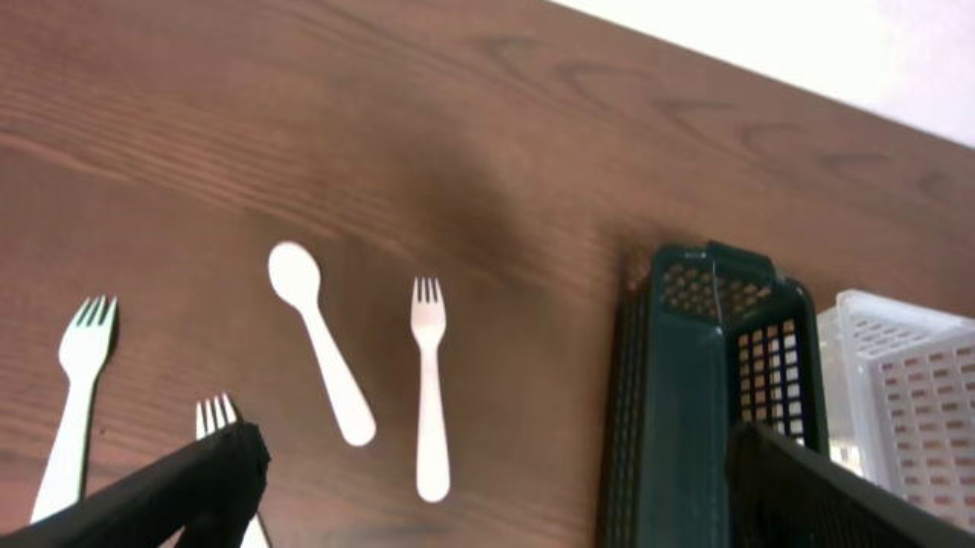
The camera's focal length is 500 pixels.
With the camera held level facing north, which way from centre lies the green basket @ (716, 347), west or east?
=> east
Pushing it away from the image centre, which direction does the green basket @ (716, 347) go: right or left?
=> right
